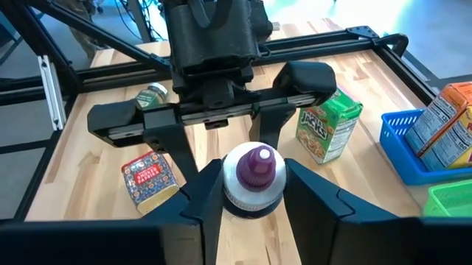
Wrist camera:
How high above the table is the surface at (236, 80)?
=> 0.236 m.
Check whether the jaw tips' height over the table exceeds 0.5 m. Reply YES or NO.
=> NO.
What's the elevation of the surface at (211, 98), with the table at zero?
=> 0.234 m.
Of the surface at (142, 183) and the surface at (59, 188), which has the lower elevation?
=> The surface at (59, 188).
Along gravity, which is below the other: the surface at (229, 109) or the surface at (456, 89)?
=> The surface at (456, 89).
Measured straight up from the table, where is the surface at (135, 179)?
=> 0.042 m.
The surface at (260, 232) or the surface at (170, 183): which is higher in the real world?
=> The surface at (170, 183).
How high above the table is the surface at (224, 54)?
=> 0.275 m.
